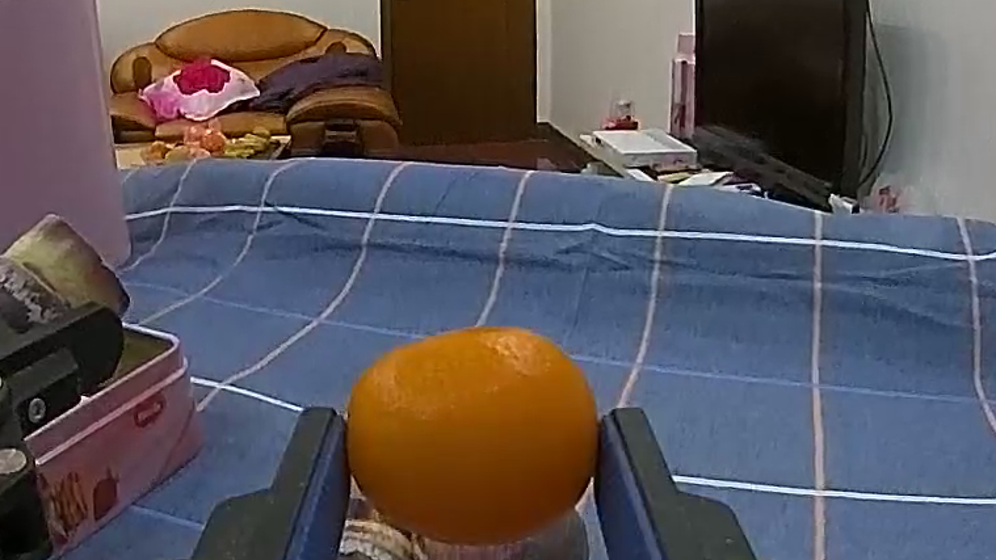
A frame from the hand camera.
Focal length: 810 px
**Does nudging the tall pink kettle toward the left edge of the picture mean closing in on the orange at column 467, row 428 sideways?**
No

**Using only one horizontal arrow key, which one, right or left, walks a crosshair from the orange at column 467, row 428 onto the tall pink kettle?**
Left

**If the tall pink kettle and the orange at column 467, row 428 swapped places, would the tall pink kettle look smaller to the camera afterward?**
No

**Would `dist(the tall pink kettle) > dist(the orange at column 467, row 428)` evaluate to true, with dist measured from the camera?**
Yes

**Suppose you tipped the photo onto its side so its top edge faced right. Which of the tall pink kettle or the orange at column 467, row 428 would sit nearer the right edge?**
The tall pink kettle

